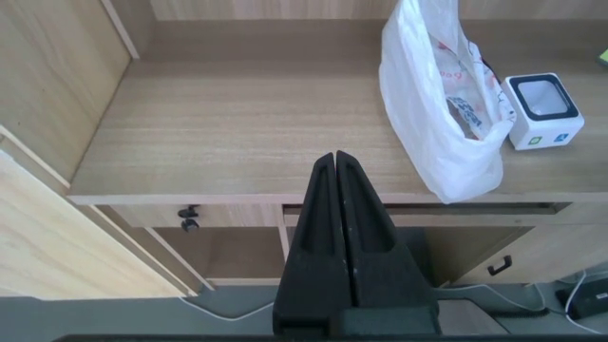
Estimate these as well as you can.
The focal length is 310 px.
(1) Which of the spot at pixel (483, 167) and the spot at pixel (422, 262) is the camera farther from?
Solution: The spot at pixel (422, 262)
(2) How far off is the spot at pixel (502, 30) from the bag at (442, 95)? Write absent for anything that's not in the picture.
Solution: 46.2 cm
